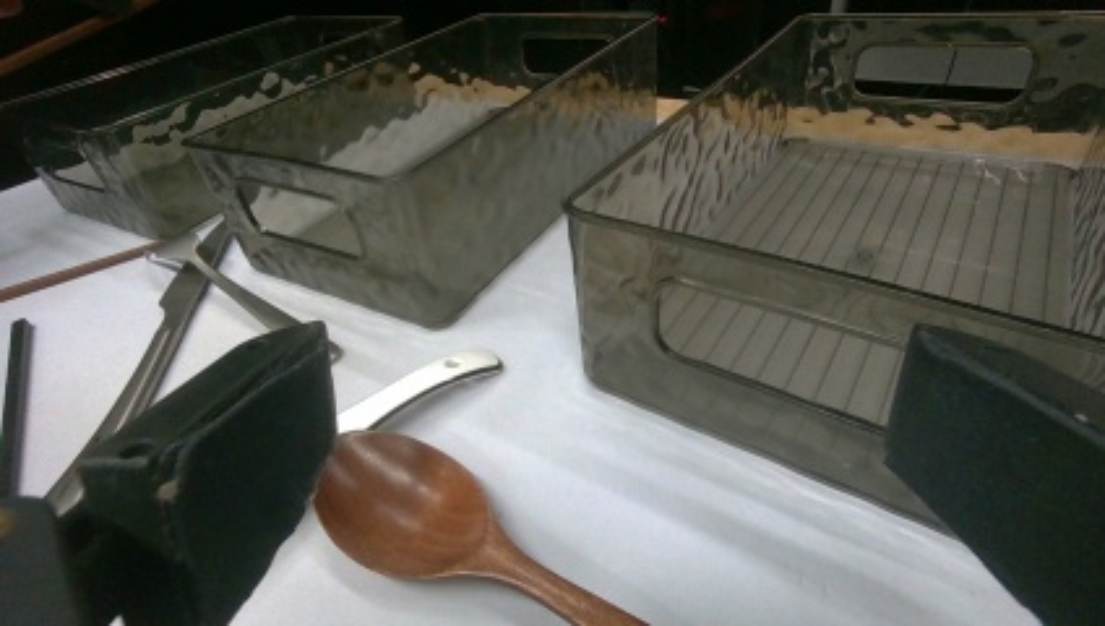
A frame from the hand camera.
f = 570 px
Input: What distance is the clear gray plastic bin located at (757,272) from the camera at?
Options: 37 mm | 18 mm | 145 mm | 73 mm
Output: 145 mm
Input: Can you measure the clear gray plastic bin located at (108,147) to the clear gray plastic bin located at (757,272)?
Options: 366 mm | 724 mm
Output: 366 mm
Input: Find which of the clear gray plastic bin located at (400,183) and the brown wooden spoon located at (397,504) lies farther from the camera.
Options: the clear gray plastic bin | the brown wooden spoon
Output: the clear gray plastic bin
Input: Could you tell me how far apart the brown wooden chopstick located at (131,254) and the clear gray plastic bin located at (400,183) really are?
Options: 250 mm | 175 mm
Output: 250 mm
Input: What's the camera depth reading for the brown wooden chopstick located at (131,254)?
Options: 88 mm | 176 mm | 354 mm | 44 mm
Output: 354 mm
